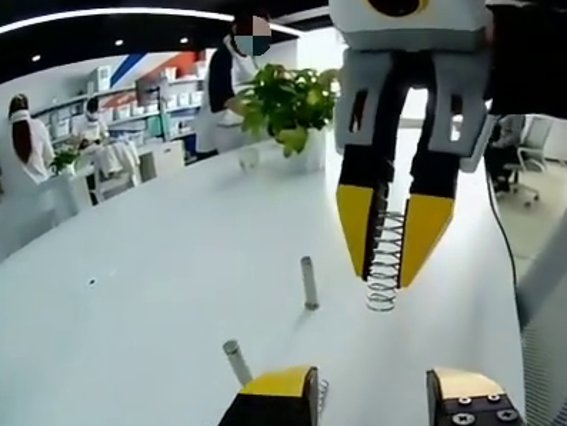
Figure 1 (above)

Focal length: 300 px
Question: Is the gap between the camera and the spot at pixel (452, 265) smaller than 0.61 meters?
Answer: yes

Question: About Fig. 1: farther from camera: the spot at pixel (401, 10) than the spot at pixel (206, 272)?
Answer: no

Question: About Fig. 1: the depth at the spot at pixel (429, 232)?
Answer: 0.129 meters

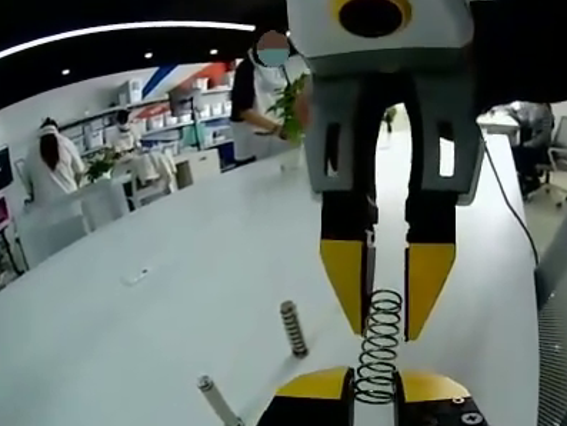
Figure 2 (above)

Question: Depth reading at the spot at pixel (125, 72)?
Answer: 3.531 meters

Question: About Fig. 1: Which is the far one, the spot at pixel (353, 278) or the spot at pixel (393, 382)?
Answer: the spot at pixel (353, 278)

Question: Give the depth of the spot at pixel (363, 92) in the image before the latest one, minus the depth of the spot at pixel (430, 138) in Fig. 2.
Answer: 0.040 meters

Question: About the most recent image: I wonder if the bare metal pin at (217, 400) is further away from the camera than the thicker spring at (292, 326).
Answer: no

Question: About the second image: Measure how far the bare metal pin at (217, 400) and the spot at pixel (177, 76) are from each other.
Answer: 4.750 meters

